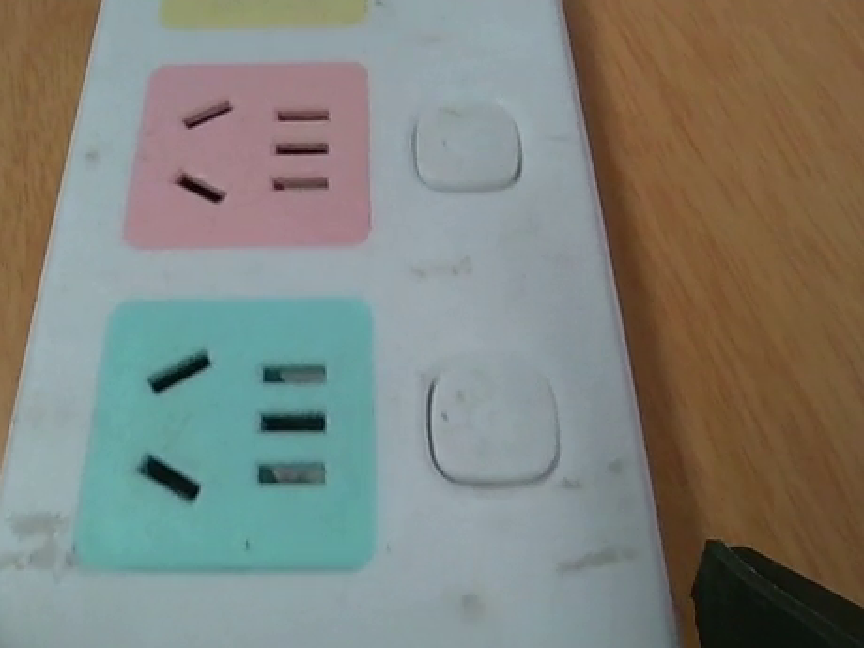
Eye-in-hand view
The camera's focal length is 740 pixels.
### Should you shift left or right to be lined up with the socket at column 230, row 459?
left

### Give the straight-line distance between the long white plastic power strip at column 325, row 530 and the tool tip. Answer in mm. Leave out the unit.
16

